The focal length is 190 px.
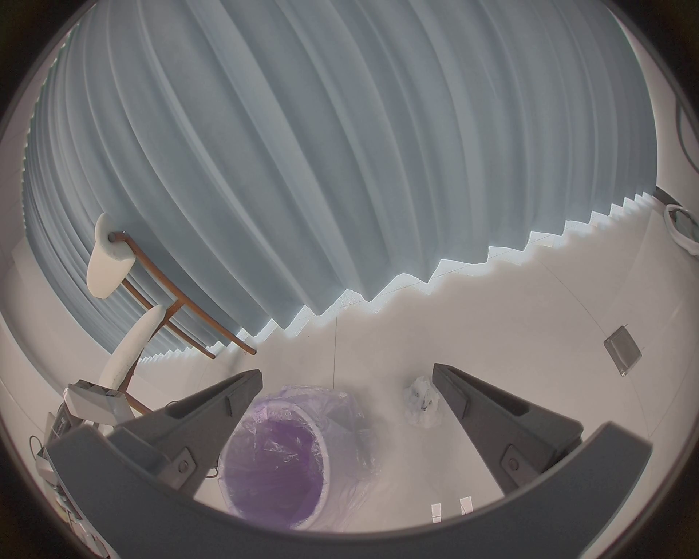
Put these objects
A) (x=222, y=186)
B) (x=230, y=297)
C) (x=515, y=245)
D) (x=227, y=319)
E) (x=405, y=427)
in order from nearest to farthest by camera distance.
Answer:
(x=405, y=427)
(x=222, y=186)
(x=515, y=245)
(x=230, y=297)
(x=227, y=319)

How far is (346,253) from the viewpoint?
0.552 metres

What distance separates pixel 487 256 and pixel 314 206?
592mm

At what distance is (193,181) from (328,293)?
23.61 inches

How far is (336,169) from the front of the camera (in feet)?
1.441

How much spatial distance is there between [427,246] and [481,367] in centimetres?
37.2

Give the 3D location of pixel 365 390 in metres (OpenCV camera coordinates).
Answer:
(0.045, 0.299, 0.466)

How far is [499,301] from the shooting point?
0.466 meters

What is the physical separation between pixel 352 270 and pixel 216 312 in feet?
2.251

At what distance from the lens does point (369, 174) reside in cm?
47.4

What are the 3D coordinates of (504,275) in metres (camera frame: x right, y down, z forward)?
(0.516, -0.016, 0.513)

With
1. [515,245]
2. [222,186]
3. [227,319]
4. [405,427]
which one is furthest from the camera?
[227,319]

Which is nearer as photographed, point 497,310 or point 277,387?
point 497,310

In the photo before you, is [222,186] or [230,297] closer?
[222,186]

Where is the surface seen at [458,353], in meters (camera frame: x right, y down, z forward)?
(0.285, 0.190, 0.428)

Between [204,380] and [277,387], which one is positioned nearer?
[277,387]

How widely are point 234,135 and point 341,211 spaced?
0.363m

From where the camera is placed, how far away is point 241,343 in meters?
0.697

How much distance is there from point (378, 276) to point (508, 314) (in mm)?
423

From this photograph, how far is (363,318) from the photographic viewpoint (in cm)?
65.8

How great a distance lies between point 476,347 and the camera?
0.416 meters

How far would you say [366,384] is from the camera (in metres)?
0.475

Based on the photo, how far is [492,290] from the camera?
50.1 centimetres
